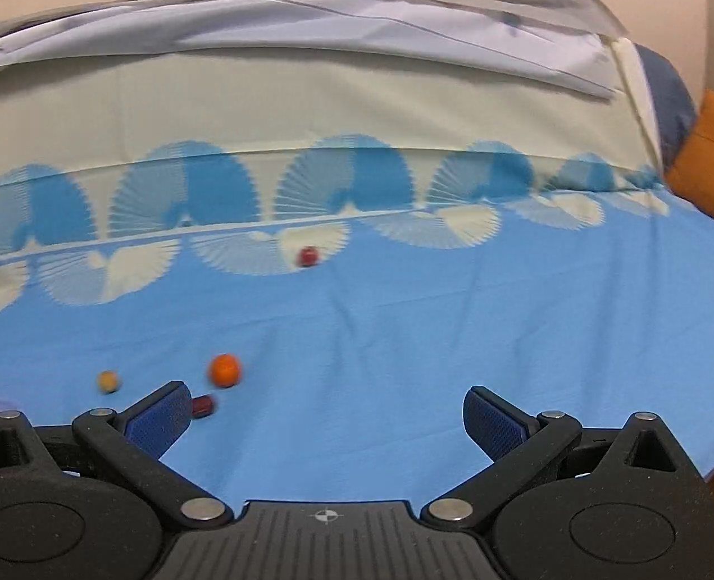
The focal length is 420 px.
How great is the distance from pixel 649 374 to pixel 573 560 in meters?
0.512

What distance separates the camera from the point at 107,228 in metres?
0.650

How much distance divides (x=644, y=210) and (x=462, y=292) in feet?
2.145

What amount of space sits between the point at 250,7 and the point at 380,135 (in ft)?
1.103

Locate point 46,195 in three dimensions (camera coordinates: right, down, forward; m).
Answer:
(-0.548, -0.170, 0.582)

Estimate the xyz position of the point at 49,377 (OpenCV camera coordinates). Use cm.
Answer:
(-39.4, 11.4, 42.7)

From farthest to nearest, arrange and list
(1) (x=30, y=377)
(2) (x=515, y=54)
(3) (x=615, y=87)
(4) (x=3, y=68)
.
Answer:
1. (3) (x=615, y=87)
2. (2) (x=515, y=54)
3. (4) (x=3, y=68)
4. (1) (x=30, y=377)

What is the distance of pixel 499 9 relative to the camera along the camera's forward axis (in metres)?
0.727

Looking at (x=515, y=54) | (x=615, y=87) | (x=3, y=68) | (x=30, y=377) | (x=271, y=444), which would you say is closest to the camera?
(x=271, y=444)

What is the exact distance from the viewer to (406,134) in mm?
759

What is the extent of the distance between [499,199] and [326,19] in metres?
0.509

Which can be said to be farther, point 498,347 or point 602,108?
point 602,108

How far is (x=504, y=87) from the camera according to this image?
777 mm

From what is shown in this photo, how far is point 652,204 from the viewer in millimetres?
884

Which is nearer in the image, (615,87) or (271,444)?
(271,444)

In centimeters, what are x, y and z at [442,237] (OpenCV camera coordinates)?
(14.9, -9.2, 71.9)

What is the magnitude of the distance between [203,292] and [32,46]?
554 mm

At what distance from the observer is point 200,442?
0.372 metres

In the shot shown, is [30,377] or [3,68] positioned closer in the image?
[30,377]

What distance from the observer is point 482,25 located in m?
0.717

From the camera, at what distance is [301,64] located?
0.657m

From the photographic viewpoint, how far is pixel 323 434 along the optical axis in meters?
0.386

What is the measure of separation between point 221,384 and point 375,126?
54.0cm
